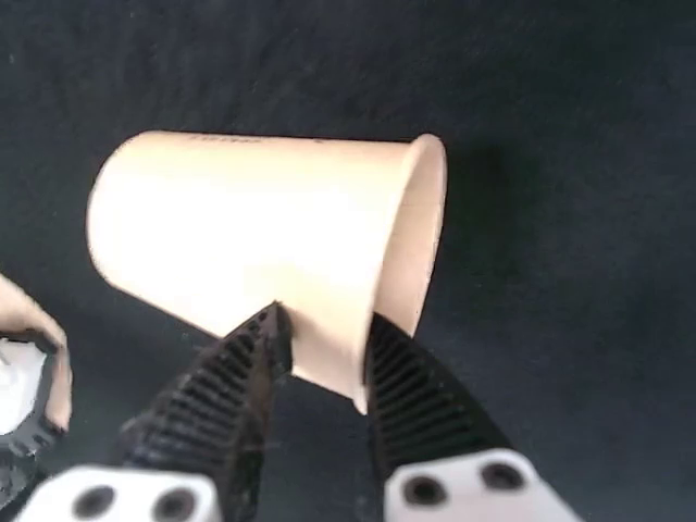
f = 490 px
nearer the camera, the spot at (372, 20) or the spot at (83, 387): spot at (372, 20)
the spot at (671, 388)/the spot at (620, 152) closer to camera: spot at (620, 152)
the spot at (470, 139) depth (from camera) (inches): 6.3
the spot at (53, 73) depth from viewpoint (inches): 6.7
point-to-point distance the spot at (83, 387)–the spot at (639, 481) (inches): 10.7
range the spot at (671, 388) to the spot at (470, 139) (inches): 5.2
